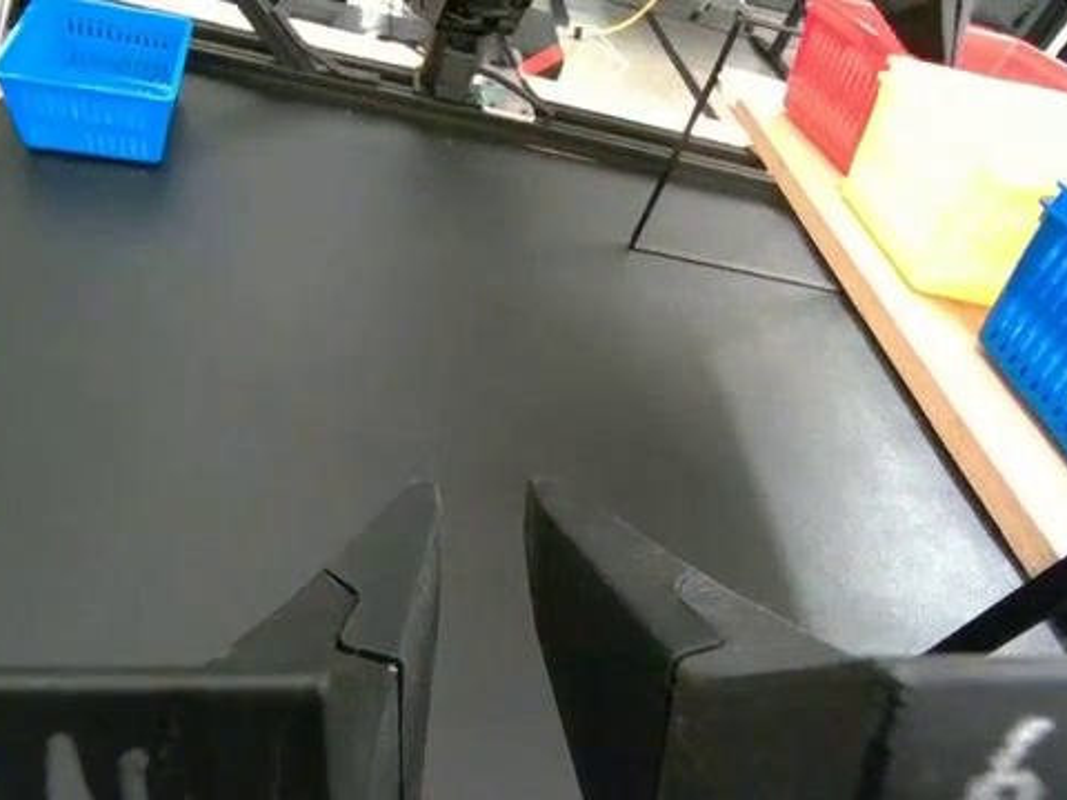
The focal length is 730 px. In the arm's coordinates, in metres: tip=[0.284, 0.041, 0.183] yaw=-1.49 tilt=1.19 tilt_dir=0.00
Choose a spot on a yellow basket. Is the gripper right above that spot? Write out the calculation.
Yellow basket: pixel (974, 143)
Where the gripper would land: below the image
Offset right in the image ≈ 0.203 m
Offset up in the image ≈ 0.206 m
Image right, in the arm's axes = (cos(yaw), sin(yaw)) = (cos(-1.49), sin(-1.49)) = (0.081, -0.997)
Image up, in the arm's axes = (-sin(yaw), cos(yaw)) = (0.997, 0.081)
Move = offset right * image right + offset up * image up = 0.203 * (0.081, -0.997) + 0.206 * (0.997, 0.081) = (0.222, -0.186) m
Goal = tip + move = (0.284, 0.041) + (0.222, -0.186) = (0.506, -0.145) m
Distance to move = sqrt(0.222^2 + (-0.186)^2) = 0.290 m
Lined up (within 0.02 m)? 0.290 >= 0.02, so no
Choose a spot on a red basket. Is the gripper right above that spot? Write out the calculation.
Red basket: pixel (850, 43)
Where the gripper would land: below the image
Offset right in the image ≈ 0.215 m
Offset up in the image ≈ 0.344 m
Image right, in the arm's axes = (cos(yaw), sin(yaw)) = (cos(-1.49), sin(-1.49)) = (0.081, -0.997)
Image up, in the arm's axes = (-sin(yaw), cos(yaw)) = (0.997, 0.081)
Move = offset right * image right + offset up * image up = 0.215 * (0.081, -0.997) + 0.344 * (0.997, 0.081) = (0.360, -0.186) m
Goal = tip + move = (0.284, 0.041) + (0.360, -0.186) = (0.644, -0.145) m
Distance to move = sqrt(0.360^2 + (-0.186)^2) = 0.405 m
Lined up (within 0.02 m)? 0.405 >= 0.02, so no
